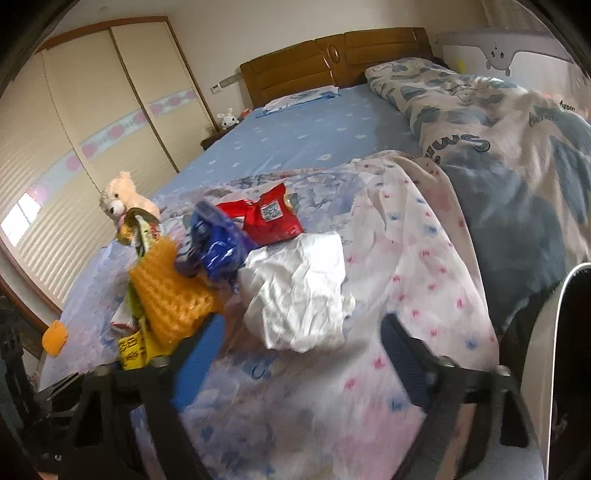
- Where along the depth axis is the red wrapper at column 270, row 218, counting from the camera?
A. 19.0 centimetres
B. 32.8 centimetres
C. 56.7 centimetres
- A.
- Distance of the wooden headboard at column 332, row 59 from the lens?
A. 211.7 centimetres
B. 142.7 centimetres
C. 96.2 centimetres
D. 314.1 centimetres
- B.
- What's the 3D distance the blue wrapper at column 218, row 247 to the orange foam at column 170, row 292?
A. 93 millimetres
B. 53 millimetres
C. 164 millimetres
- B.
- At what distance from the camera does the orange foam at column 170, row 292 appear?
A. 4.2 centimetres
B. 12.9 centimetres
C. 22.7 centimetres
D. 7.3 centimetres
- B.
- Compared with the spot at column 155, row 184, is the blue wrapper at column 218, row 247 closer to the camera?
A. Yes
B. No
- A.
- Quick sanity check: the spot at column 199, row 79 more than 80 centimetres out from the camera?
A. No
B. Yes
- B.
